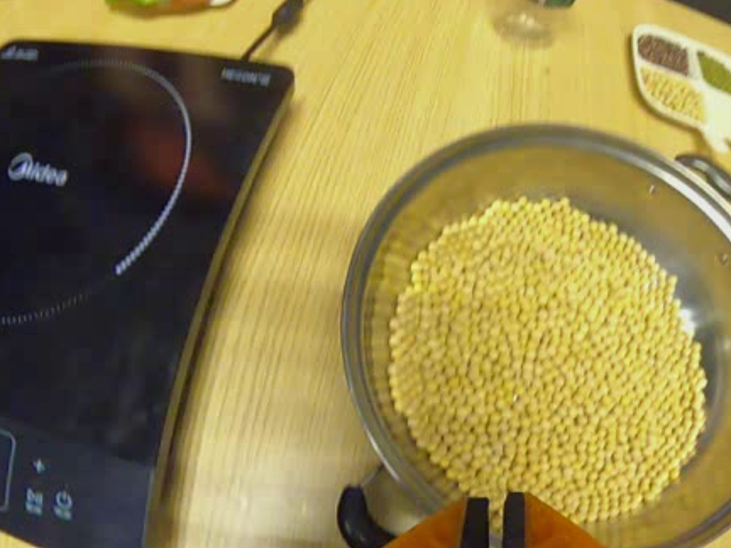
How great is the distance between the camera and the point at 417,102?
0.402 m

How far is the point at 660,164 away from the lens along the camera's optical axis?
11.78 inches

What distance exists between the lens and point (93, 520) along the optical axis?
0.207 meters

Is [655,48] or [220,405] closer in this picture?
[220,405]

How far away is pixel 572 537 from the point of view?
10.5cm

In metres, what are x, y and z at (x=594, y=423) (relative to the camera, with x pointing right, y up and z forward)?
(0.131, -0.102, 0.282)

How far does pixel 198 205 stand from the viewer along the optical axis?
0.283 m

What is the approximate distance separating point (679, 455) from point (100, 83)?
0.465m

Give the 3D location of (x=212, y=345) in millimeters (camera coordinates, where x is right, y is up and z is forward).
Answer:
(-88, -45, 292)

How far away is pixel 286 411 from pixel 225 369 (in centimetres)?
4.3

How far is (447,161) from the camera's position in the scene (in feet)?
0.947

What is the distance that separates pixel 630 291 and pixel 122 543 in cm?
34.1

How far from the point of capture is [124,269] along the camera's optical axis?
26.1cm

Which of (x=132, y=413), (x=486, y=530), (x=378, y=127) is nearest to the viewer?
(x=486, y=530)

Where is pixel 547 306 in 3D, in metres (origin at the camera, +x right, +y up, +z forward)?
(0.110, -0.023, 0.311)

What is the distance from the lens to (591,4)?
1.712ft

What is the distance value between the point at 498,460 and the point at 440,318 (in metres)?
0.096

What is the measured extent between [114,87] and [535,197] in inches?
11.77

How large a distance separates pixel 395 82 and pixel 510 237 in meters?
0.186

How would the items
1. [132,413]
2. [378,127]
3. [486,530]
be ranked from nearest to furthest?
[486,530], [132,413], [378,127]

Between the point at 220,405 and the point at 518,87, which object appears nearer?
the point at 220,405

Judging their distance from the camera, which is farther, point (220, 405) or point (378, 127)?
point (378, 127)

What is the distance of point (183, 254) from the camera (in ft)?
0.885
